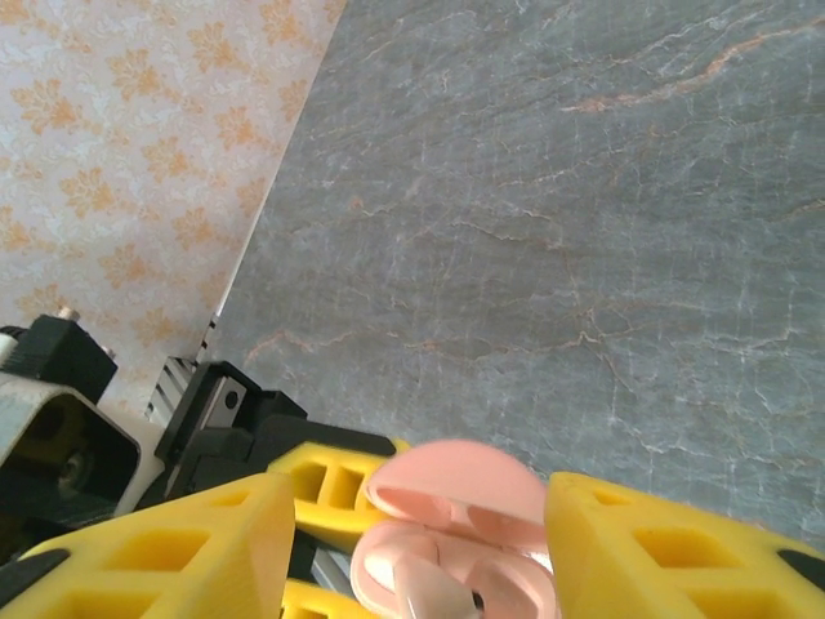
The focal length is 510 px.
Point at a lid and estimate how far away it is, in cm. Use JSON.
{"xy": [465, 489], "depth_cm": 10.6}
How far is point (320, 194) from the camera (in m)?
0.543
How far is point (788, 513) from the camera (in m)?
0.233
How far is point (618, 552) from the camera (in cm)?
6.3
